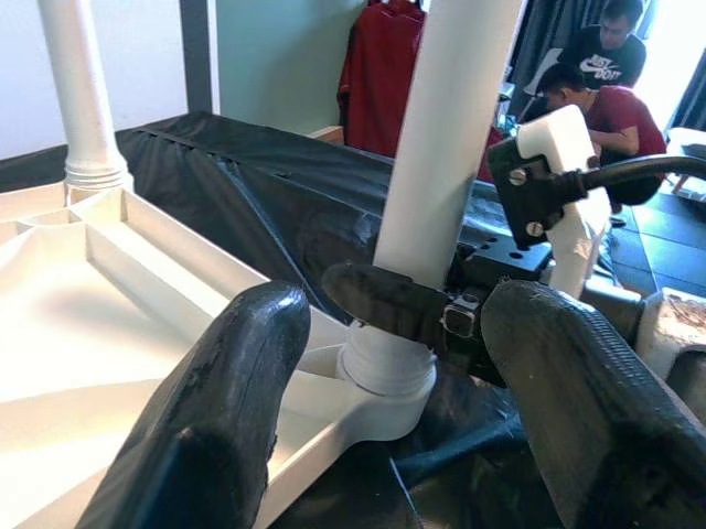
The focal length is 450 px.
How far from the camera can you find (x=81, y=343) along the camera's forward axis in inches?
10.29

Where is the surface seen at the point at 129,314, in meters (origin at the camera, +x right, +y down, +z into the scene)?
(-0.145, 0.033, 0.288)

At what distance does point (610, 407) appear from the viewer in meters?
0.060

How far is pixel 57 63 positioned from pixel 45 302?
190mm

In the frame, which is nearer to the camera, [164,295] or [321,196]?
[164,295]

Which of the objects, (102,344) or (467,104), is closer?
(467,104)

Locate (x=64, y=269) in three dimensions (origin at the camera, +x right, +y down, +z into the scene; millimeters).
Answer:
(-208, 4, 319)

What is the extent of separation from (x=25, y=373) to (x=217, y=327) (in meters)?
0.229

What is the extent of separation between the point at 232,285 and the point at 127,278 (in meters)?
0.071

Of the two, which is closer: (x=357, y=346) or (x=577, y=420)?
(x=577, y=420)

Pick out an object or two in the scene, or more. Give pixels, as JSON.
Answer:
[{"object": "hanging red garment", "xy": [381, 65]}]

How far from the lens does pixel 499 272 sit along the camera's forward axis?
0.612 ft

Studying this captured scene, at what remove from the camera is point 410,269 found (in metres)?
0.199

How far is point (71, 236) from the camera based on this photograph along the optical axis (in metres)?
0.327

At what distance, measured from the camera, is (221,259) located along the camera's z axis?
319 millimetres

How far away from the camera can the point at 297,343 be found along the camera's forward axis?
0.295ft

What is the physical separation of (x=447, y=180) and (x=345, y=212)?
0.983ft

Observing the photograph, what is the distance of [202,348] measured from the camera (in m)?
0.070
